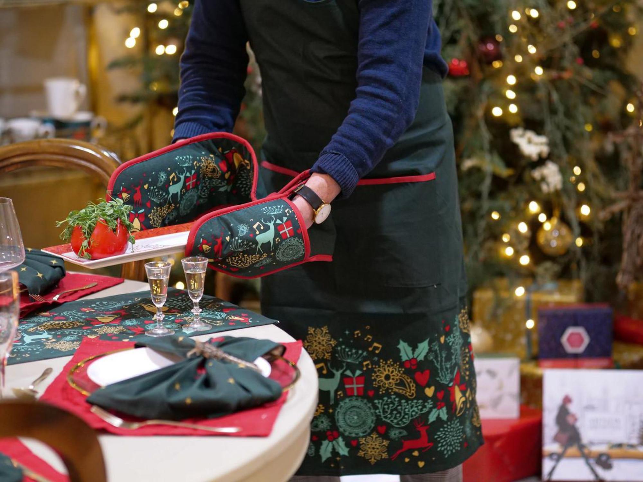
Find the distance between the white dinner plate at 140,365 and the camera. Around 1.66 m.
Report the depth value at the red placemat at 238,419. It's 1.52 m away.
Is the oven glove with reindeer print at 185,180 small enough across to fit a 0.1 m opening? Reply YES or NO. NO
Please, the length of the white dinner plate at 140,365? Approximately 0.26 m.
Find the distance between the oven glove with reindeer print at 185,180 and the white dinner plate at 140,365. That's roughly 0.58 m.
Length of the straight line joining the red placemat at 238,419 and the christmas table runner at 119,322? The distance is about 0.47 m.
Next: the gold charger plate at 88,385 or the christmas table runner at 119,322, which is closer to the camera? the gold charger plate
Compute the depth of the oven glove with reindeer print at 185,180 in camera coordinates. The depth is 2.16 m.
